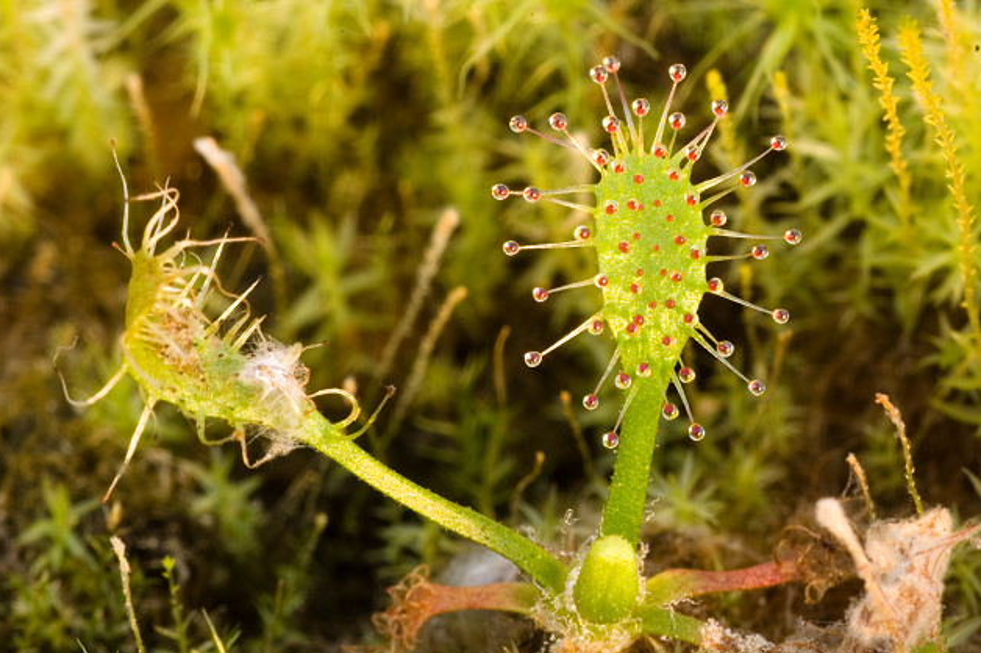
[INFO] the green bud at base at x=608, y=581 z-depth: 6.4 centimetres
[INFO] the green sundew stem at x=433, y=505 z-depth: 6.6 centimetres
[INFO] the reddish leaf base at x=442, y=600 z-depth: 6.8 centimetres
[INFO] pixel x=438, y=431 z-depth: 8.9 centimetres
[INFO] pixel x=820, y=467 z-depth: 8.2 centimetres
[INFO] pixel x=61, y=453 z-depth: 8.3 centimetres
